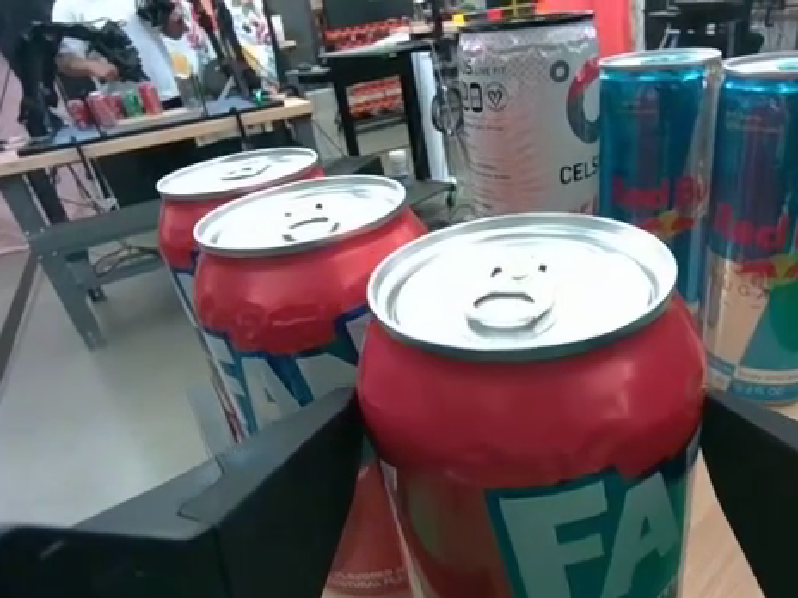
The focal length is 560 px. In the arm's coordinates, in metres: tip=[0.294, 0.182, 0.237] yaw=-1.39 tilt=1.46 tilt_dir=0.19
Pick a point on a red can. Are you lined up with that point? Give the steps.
Red can: at (527, 430)
Going straight down, the gripper lands at: (532, 411)
Gap right in the image: about -0.002 m
Gap up in the image: about -0.026 m
Image right, in the arm's axes = (cos(yaw), sin(yaw)) = (cos(-1.39), sin(-1.39)) = (0.180, -0.984)
Image up, in the arm's axes = (-sin(yaw), cos(yaw)) = (0.984, 0.180)
Move = gap right * image right + gap up * image up = -0.002 * (0.180, -0.984) + (-0.026) * (0.984, 0.180) = (-0.026, -0.003) m
Target = tip + move = (0.294, 0.182) + (-0.026, -0.003) = (0.268, 0.179) m
Distance to move = sqrt((-0.026)^2 + (-0.003)^2) = 0.026 m
Lined up (within 0.02 m)? 0.026 >= 0.02, so no
